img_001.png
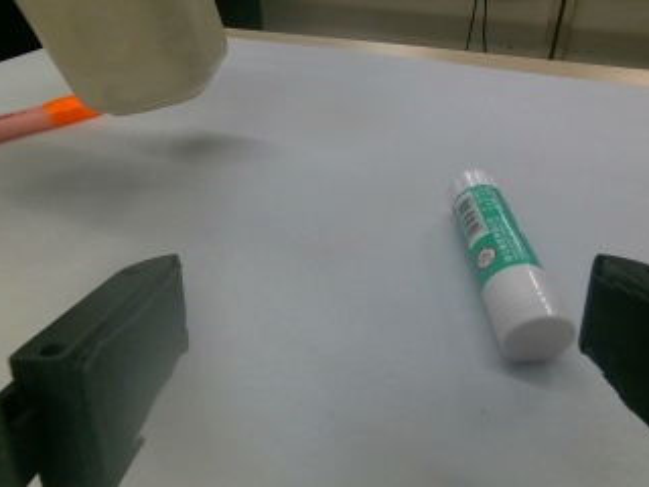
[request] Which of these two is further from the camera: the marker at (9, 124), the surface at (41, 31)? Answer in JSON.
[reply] {"result": "marker at (9, 124)"}
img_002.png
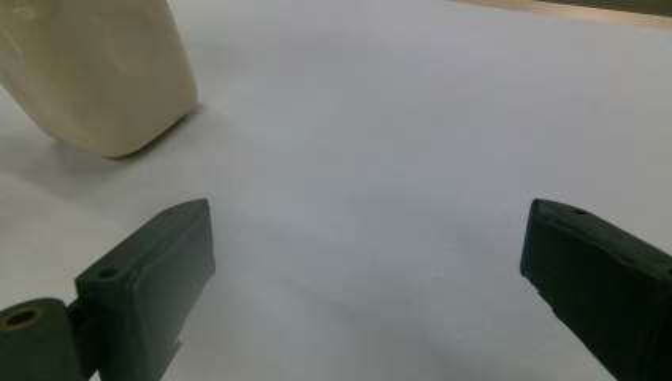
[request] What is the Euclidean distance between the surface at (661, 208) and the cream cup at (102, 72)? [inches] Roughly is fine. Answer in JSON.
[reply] {"result_in": 11}
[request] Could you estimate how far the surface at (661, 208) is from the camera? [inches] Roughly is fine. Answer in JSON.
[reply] {"result_in": 7}
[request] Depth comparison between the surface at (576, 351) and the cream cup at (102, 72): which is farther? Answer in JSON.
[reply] {"result": "cream cup at (102, 72)"}
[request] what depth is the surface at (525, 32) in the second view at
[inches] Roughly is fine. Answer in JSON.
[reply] {"result_in": 12}
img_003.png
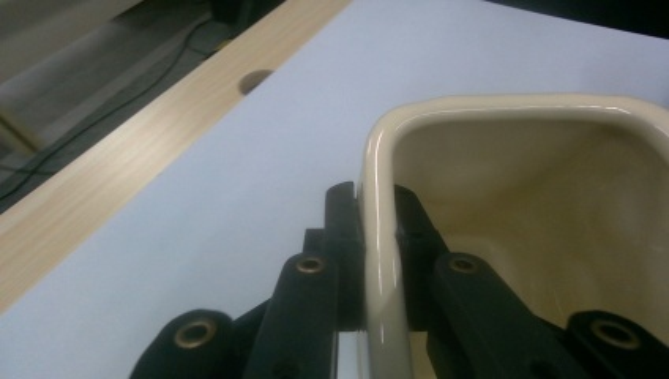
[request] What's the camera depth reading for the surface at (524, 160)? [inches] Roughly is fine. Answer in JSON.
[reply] {"result_in": 4}
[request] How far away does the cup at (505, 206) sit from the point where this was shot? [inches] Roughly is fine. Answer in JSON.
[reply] {"result_in": 5}
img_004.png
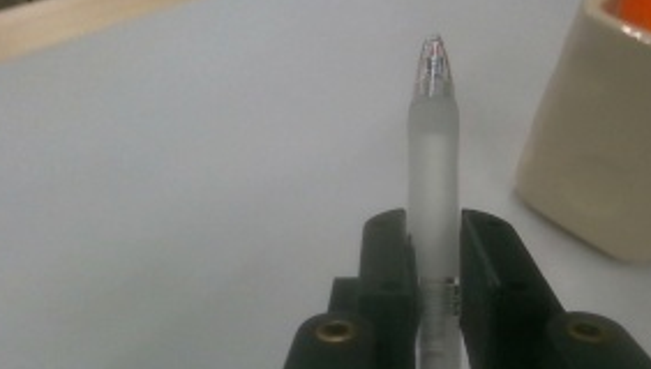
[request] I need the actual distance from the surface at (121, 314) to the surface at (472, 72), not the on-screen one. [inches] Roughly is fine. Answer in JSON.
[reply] {"result_in": 10}
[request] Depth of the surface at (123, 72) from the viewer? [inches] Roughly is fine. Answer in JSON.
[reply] {"result_in": 13}
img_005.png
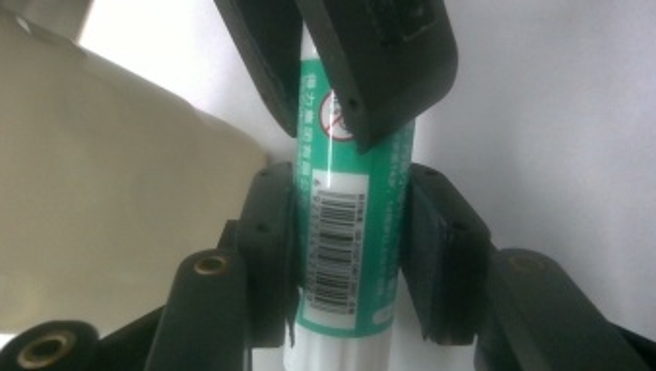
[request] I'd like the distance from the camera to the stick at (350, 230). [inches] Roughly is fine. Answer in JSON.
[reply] {"result_in": 3}
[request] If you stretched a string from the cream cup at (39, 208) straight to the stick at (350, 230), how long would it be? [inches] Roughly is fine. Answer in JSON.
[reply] {"result_in": 3}
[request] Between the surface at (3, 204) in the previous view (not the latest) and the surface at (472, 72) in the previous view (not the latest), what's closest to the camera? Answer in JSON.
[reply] {"result": "surface at (3, 204) in the previous view (not the latest)"}
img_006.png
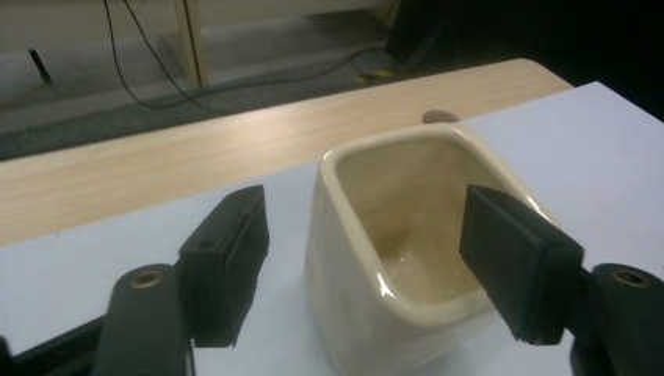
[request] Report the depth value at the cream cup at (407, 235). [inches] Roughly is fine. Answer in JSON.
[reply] {"result_in": 9}
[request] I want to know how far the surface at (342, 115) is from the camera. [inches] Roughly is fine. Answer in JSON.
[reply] {"result_in": 14}
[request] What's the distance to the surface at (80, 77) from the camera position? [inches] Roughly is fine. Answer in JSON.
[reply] {"result_in": 52}
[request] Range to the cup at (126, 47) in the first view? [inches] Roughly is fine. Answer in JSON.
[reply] {"result_in": 9}
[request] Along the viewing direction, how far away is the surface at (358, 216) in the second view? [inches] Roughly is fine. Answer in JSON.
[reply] {"result_in": 7}
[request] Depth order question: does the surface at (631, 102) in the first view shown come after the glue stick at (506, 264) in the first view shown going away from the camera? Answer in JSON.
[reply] {"result": true}
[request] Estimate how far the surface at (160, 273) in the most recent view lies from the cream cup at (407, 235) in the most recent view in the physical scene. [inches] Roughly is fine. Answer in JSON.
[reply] {"result_in": 7}
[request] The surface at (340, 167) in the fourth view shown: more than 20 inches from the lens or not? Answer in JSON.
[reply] {"result": false}
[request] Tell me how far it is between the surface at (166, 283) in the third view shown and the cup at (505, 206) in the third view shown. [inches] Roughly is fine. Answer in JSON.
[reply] {"result_in": 8}
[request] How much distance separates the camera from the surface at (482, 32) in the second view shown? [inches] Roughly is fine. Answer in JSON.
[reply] {"result_in": 12}
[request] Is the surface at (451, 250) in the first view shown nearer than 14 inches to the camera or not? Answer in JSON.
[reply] {"result": true}
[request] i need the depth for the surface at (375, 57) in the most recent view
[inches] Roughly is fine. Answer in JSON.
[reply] {"result_in": 67}
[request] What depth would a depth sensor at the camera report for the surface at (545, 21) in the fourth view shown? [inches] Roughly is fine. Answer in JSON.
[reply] {"result_in": 15}
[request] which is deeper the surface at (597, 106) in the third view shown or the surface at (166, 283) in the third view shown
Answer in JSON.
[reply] {"result": "surface at (166, 283) in the third view shown"}
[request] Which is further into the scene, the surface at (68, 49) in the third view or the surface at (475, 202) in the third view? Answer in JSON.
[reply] {"result": "surface at (68, 49) in the third view"}
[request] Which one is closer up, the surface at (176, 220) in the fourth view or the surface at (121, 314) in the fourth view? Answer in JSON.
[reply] {"result": "surface at (121, 314) in the fourth view"}
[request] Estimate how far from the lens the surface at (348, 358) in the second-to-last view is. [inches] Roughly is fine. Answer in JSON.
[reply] {"result_in": 3}
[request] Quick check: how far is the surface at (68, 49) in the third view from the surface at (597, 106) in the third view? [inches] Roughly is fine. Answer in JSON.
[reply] {"result_in": 78}
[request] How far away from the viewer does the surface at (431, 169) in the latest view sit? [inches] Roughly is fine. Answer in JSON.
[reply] {"result_in": 7}
